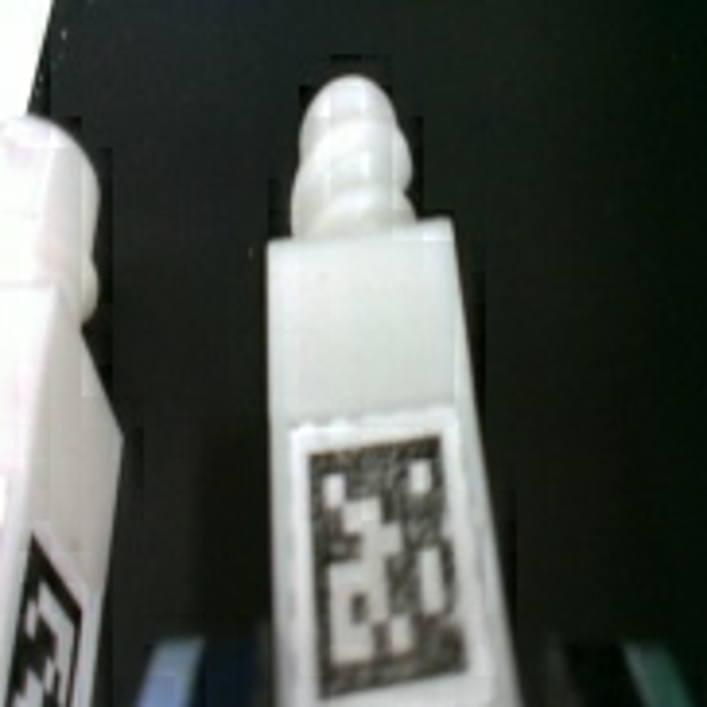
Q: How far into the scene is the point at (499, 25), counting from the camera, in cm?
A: 15.5 centimetres
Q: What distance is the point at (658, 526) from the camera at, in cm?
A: 11.4 centimetres
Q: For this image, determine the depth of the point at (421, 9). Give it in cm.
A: 15.6 centimetres
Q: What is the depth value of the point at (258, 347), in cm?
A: 12.7 centimetres
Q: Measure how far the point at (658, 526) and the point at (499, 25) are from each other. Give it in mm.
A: 79 millimetres
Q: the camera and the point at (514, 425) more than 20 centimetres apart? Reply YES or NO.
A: NO
